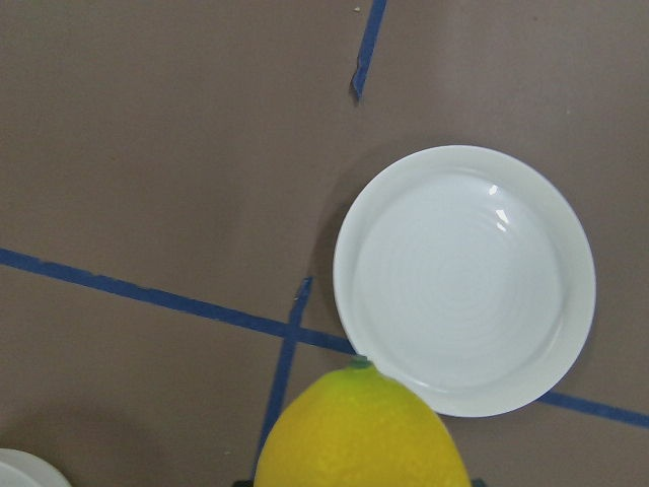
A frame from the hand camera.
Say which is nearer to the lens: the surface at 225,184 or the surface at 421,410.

surface at 421,410

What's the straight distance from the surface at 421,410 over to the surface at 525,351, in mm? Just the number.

210

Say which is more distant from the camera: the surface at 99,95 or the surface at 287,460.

surface at 99,95

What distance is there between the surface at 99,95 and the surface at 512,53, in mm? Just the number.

298

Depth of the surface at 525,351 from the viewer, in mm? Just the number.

329

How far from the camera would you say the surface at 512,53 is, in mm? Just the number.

355

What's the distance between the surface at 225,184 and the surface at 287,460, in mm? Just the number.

220

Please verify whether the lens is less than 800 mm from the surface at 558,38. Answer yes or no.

yes

